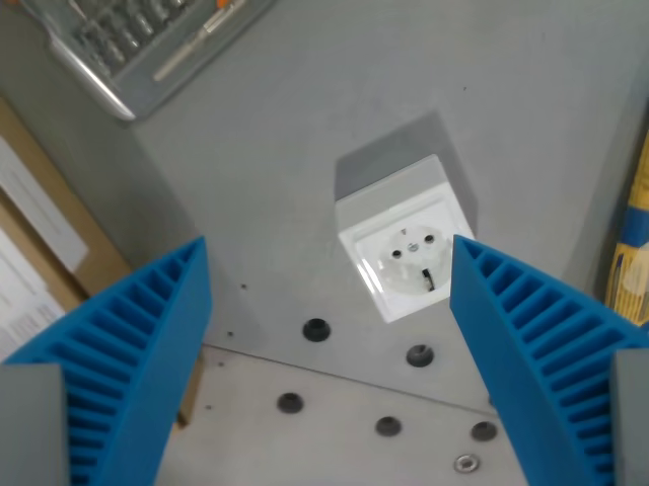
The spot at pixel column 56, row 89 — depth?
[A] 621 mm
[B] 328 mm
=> [B]
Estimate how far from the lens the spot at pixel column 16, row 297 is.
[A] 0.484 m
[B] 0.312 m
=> [B]
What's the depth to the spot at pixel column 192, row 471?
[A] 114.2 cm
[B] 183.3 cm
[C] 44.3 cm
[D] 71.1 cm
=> [C]
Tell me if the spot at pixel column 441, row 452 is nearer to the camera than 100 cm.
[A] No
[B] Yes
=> [B]
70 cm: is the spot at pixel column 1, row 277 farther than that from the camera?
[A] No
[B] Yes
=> [A]
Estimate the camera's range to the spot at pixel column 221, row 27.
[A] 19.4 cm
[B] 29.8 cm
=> [B]
